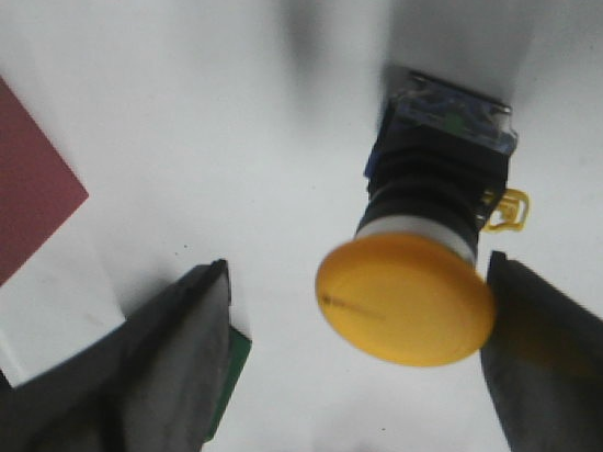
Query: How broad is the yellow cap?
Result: 3.8 cm
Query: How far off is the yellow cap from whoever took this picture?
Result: 10.9 cm
